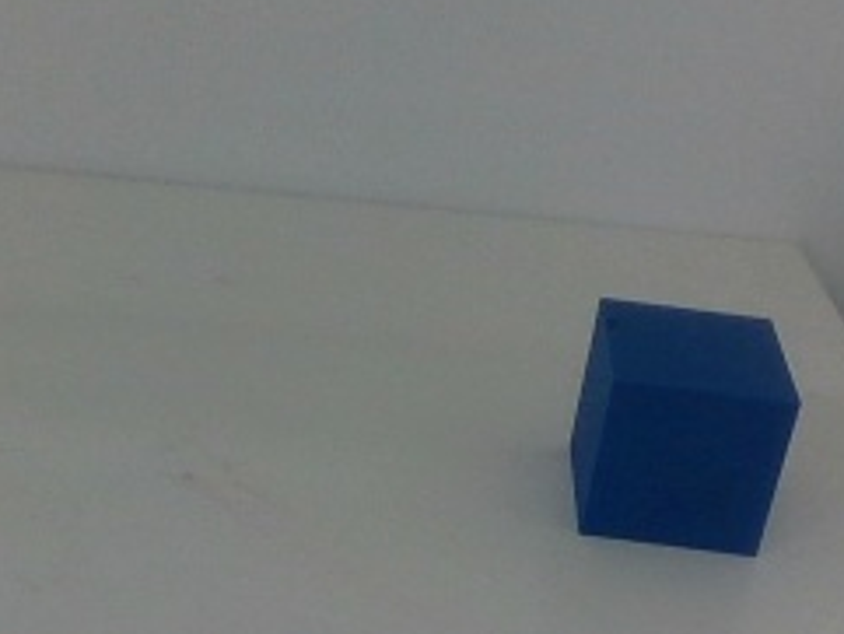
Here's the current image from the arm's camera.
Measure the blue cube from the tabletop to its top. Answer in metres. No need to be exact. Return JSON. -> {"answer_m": 0.05}
